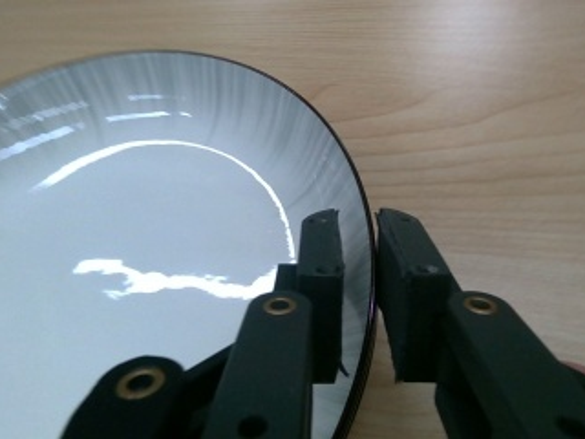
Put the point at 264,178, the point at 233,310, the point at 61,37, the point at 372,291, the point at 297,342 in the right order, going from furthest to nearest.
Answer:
the point at 61,37 > the point at 264,178 > the point at 233,310 > the point at 372,291 > the point at 297,342

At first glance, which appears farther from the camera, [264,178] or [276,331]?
[264,178]

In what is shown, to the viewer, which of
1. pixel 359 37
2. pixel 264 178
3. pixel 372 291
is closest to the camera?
pixel 372 291

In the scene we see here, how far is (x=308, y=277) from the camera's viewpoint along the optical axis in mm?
72

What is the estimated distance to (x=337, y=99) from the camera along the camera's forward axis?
192mm

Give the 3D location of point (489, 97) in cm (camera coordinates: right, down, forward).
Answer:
(9.1, -5.6, 17.7)

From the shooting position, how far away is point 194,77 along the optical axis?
6.38 inches

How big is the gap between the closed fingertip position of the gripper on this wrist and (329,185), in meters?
0.020

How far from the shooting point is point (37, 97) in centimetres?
16.3

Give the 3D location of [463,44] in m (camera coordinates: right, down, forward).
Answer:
(0.088, -0.090, 0.196)

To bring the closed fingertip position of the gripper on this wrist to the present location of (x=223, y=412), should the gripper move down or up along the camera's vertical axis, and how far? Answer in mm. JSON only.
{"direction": "down", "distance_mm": 16}

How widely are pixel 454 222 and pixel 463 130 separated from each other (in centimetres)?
4.7

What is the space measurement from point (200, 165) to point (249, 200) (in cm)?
3.0

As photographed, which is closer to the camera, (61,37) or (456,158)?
(456,158)

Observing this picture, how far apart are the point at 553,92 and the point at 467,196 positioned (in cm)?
7.2

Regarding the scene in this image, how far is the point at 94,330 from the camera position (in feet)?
0.416

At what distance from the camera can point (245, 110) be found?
157mm

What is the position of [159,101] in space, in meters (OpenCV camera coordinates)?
(-0.054, -0.049, 0.168)

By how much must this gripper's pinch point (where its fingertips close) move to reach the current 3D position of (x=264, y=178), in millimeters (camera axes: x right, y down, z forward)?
(-29, -22, 42)

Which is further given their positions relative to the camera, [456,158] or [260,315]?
[456,158]

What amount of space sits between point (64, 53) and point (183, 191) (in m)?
0.153

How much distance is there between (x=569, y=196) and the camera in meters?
0.146

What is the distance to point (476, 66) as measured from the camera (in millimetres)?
187

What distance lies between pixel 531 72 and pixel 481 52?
1.03 inches

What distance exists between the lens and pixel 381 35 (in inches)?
8.26

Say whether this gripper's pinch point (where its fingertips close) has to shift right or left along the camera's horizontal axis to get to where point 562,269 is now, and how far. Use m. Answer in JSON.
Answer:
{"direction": "right", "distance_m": 0.078}

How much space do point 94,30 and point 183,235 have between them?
0.603ft
